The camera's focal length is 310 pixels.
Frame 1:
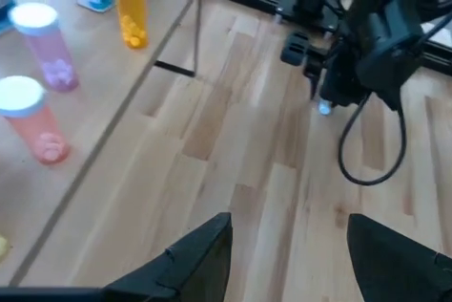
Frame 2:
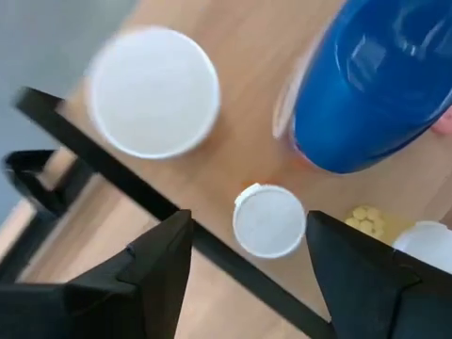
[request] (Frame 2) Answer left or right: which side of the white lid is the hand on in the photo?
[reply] Right
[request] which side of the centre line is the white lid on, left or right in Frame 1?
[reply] Left
